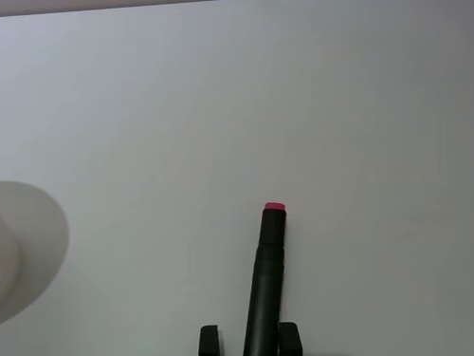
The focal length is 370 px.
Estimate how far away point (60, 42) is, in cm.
29.1
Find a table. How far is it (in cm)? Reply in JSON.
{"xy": [394, 114], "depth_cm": 28.7}
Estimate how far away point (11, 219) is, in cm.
22.7
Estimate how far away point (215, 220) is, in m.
0.236
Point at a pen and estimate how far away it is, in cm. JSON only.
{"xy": [262, 295], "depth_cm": 19.5}
